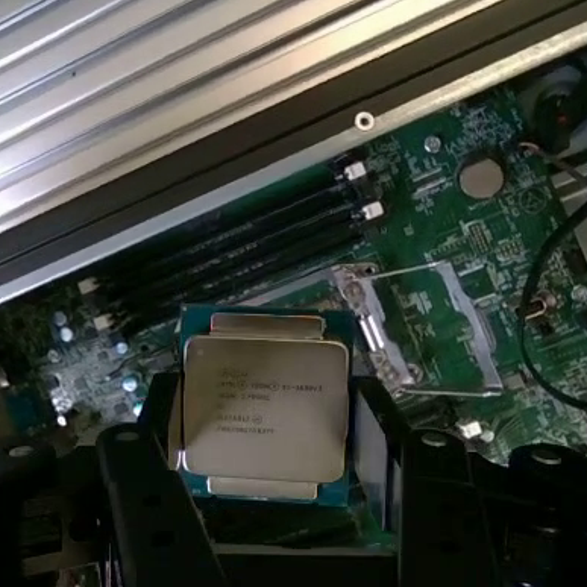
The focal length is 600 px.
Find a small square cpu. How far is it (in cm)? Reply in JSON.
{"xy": [263, 402], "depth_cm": 13.9}
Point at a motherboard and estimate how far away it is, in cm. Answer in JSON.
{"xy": [414, 234], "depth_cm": 29.7}
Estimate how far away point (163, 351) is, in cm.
32.1
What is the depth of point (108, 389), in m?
0.330
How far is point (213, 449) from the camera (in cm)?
14.0
